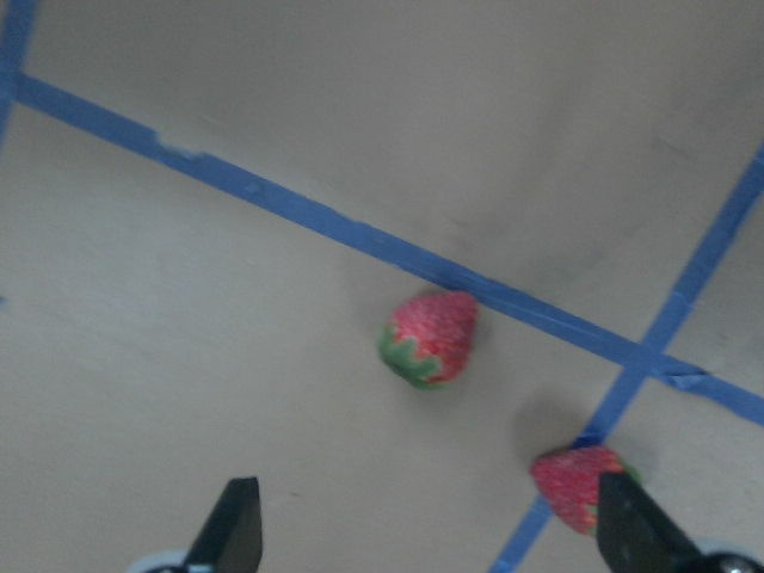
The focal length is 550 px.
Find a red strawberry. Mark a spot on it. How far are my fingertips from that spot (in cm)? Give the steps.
Where the fingertips would meet: at (425, 487), depth ~ 16.0 cm
Red strawberry: at (425, 339), depth ~ 17.3 cm
Forward = object depth - fingertip depth = 17.3 - 16.0 = 1.3 cm
Right of the fingertips ~ 0.1 cm
Down from the fingertips ~ -4.2 cm
Distance = sqrt(forward**2 + right**2 + down**2) = sqrt(1.3**2 + 0.1**2 + (-4.2)**2) = 4.4 cm
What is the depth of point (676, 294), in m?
0.195
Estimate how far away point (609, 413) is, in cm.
20.8
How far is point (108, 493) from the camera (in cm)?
22.4
